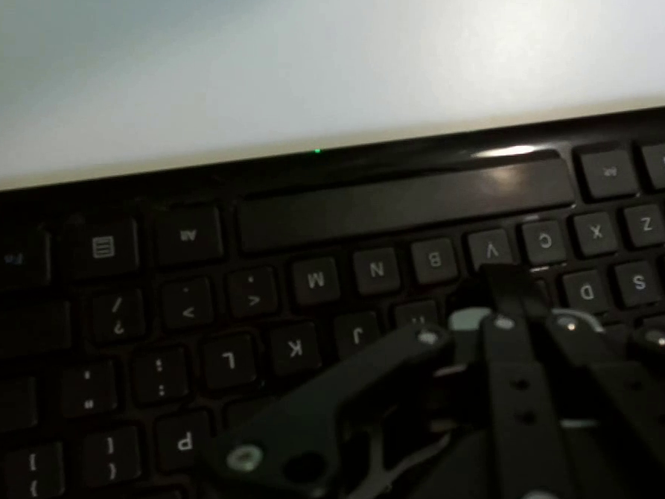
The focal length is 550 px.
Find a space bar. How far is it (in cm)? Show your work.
Pixel: (286, 221)
Endpoints: (240, 227), (570, 181)
Size in the image = √((570 − 240)² + (227 − 181)²) = 333 px
Physical size ≈ 11.1 cm
Distance = focal length × physical size ÷ size in the image = 550 × 11.1 ÷ 333 = 18.3 cm
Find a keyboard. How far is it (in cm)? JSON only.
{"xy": [140, 298], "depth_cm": 16.3}
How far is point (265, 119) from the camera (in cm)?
19.6
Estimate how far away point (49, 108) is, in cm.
18.5
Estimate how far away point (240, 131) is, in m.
0.194
